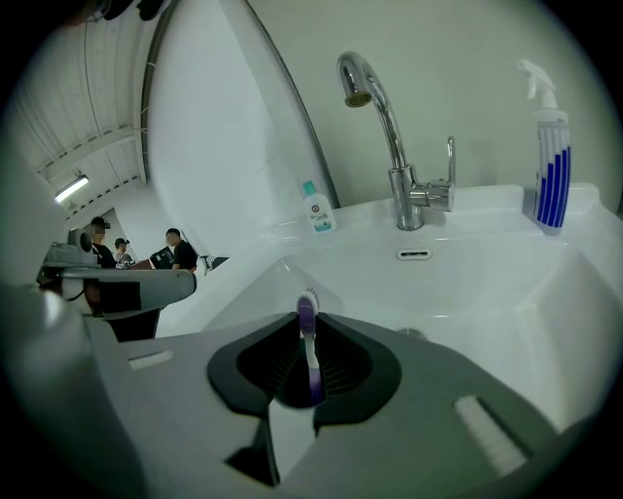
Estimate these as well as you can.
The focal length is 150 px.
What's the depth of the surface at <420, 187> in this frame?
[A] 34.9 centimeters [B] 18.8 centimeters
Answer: [B] 18.8 centimeters
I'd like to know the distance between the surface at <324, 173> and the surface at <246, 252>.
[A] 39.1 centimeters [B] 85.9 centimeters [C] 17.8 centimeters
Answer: [A] 39.1 centimeters
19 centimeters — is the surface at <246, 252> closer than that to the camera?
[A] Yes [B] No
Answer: [B] No
